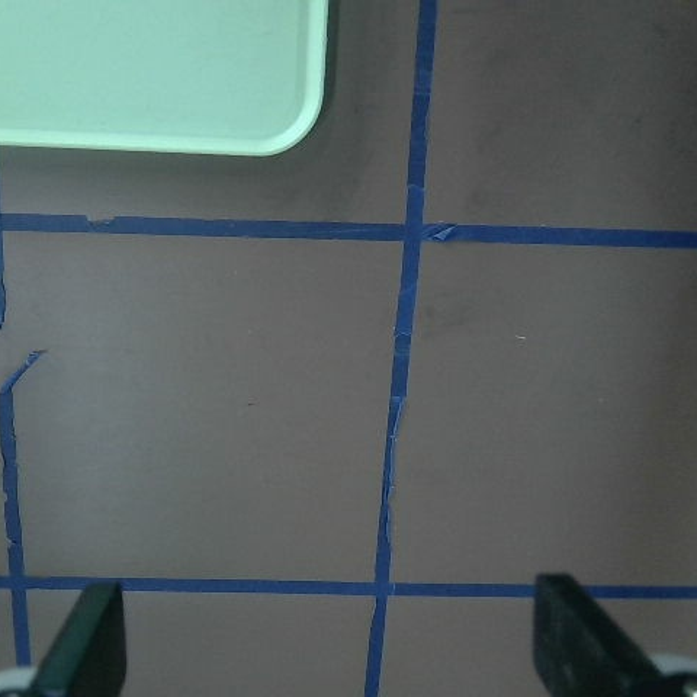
Q1. What is the full left/right, up/down, forward/back move of the jaws toward the green tray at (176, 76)? Use metres. Roughly is fine.
A1. Left by 0.07 m / up by 0.19 m / forward by 0.23 m.

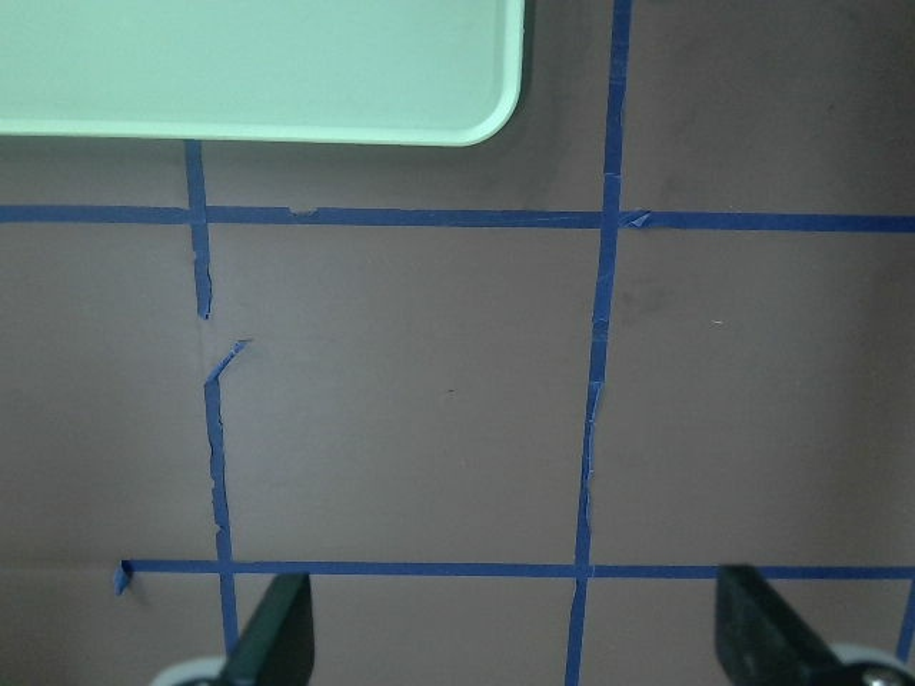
Q2. What is the full left/right, up/down, forward/back move of the jaws toward the green tray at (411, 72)? Use metres. Roughly is fine.
A2. Left by 0.04 m / up by 0.19 m / forward by 0.23 m.

